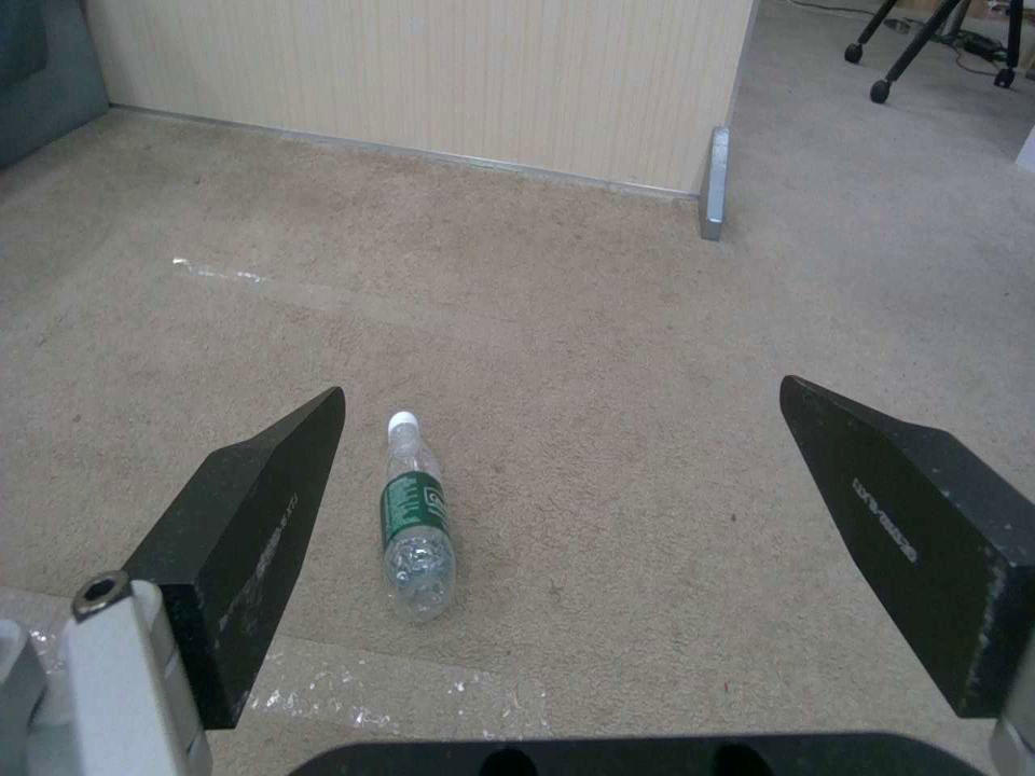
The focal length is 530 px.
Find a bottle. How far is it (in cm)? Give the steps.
Position in the image: (417, 517)
Edge pixels: (379, 520), (448, 512)
Apparent size = √((448 − 379)² + (520 − 512)²) = 69 px
Actual size ≈ 5.9 cm
Depth = focal length × actual size / apparent size = 530 × 5.9 / 69 = 45.3 cm
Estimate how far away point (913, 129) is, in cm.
152.0
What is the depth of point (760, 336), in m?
0.784
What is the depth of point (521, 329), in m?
0.741
